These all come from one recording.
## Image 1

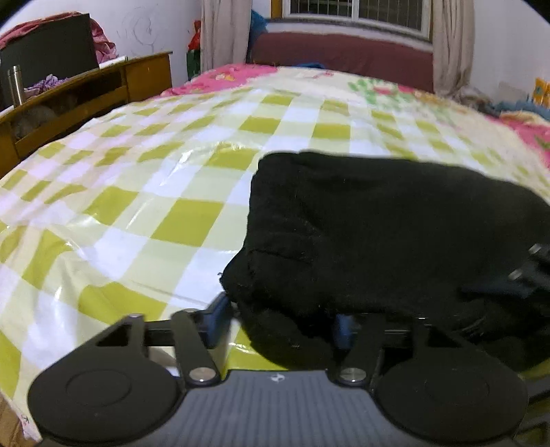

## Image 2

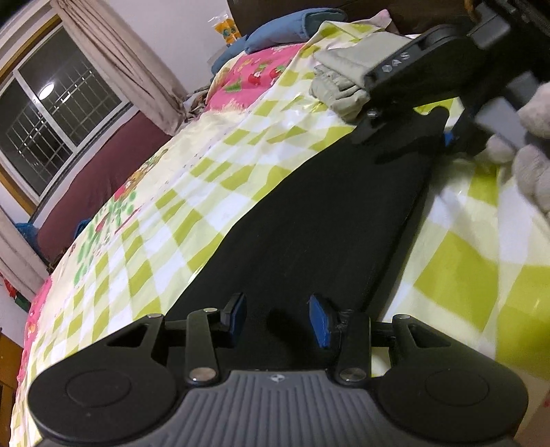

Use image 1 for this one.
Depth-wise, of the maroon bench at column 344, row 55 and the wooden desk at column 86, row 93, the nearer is the wooden desk.
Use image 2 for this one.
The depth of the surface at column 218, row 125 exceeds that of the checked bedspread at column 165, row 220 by 26.7cm.
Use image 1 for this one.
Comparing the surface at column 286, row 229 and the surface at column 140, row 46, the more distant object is the surface at column 140, row 46.
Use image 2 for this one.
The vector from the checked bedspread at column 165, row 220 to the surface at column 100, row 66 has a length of 209.6cm.
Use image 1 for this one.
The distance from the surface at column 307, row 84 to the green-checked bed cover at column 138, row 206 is 66.8cm.
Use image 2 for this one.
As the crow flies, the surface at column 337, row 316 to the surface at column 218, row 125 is 73.8cm.
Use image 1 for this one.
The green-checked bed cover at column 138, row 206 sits 23.6cm from the camera.
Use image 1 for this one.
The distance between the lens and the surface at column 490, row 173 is 32.8cm.
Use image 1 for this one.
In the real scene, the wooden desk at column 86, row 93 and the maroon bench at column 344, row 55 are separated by 188.8cm, point to point.
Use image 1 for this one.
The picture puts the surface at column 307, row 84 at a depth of 67.8cm.
